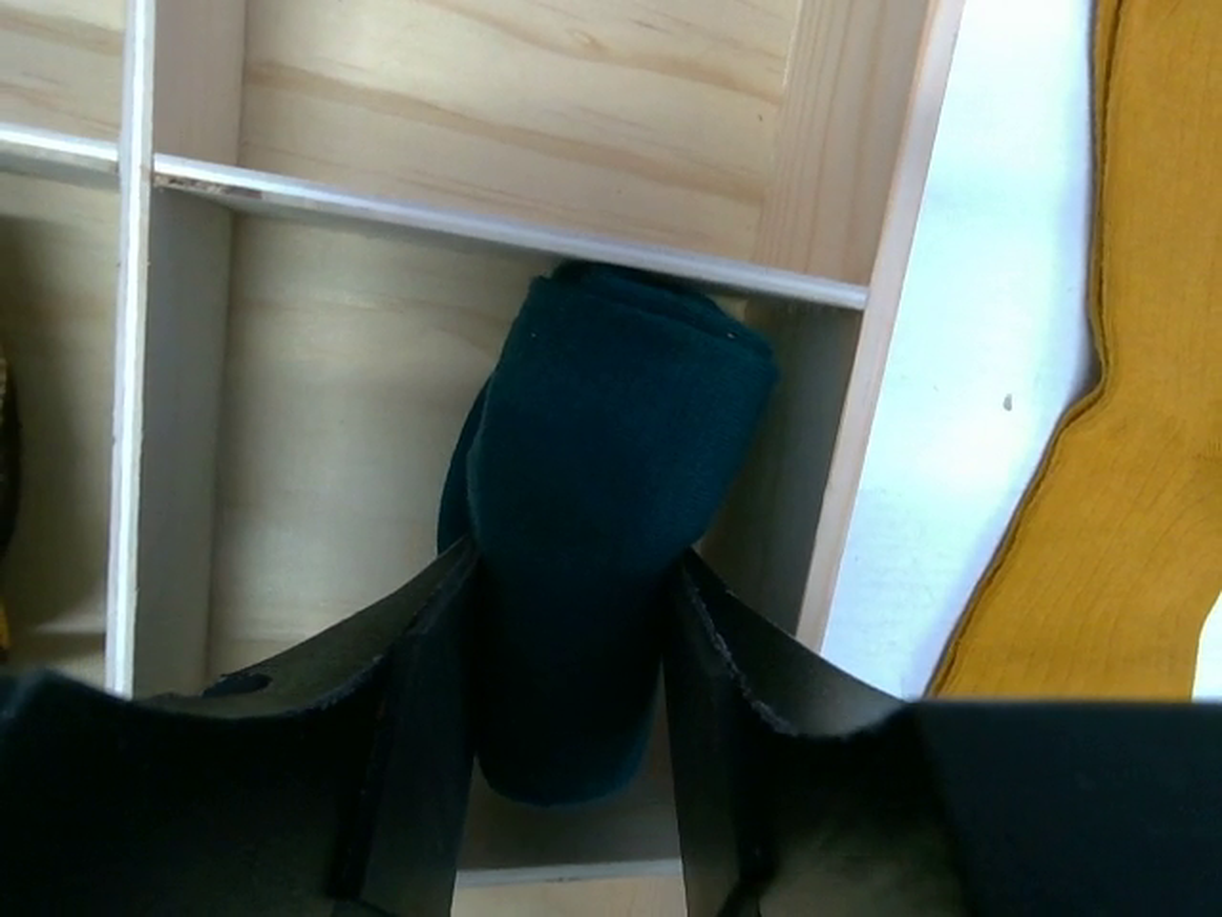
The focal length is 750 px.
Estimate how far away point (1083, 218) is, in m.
0.179
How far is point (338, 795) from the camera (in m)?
0.063
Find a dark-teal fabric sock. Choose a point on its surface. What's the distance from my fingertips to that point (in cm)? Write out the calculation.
Where the fingertips would meet: at (578, 552), depth ≈ 14.9 cm
Dark-teal fabric sock: at (613, 421), depth ≈ 11.3 cm
Ahead = object depth - fingertip depth = 11.3 - 14.9 = -3.6 cm
Right of the fingertips ≈ 0.7 cm
Down from the fingertips ≈ -2.4 cm
Distance = sqrt(ahead^2 + right^2 + down^2) = sqrt((-3.6)^2 + 0.7^2 + (-2.4)^2) = 4.4 cm
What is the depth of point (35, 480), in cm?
13.4
